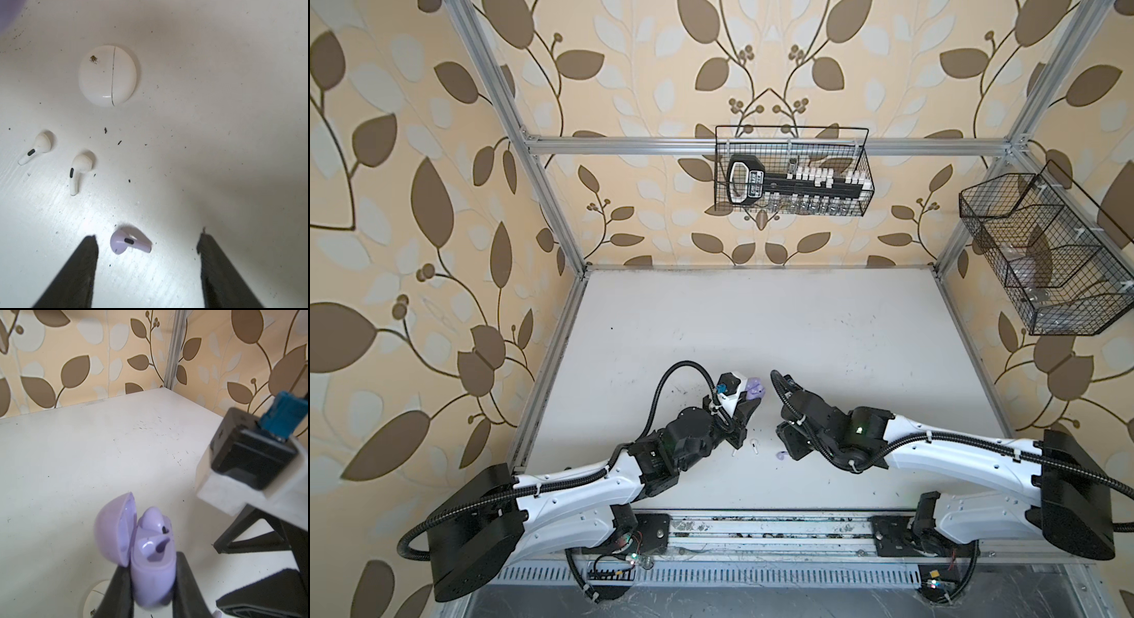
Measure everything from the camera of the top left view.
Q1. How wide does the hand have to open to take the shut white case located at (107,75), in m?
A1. 0.05 m

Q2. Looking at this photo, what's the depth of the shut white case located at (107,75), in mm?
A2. 174 mm

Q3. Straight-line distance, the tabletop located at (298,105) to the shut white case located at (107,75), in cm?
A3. 16 cm

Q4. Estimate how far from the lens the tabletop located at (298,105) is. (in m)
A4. 0.18 m

